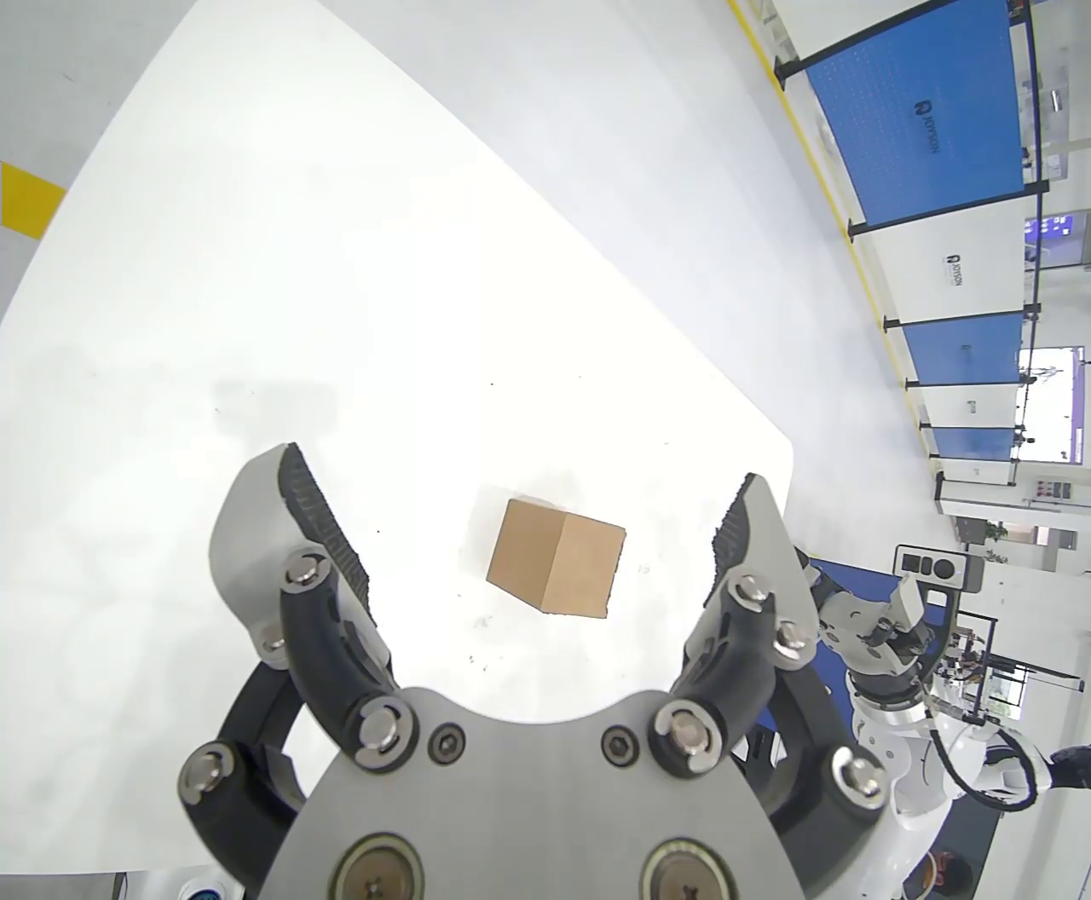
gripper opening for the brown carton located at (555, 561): 10.7 centimetres
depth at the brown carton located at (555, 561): 31.5 centimetres
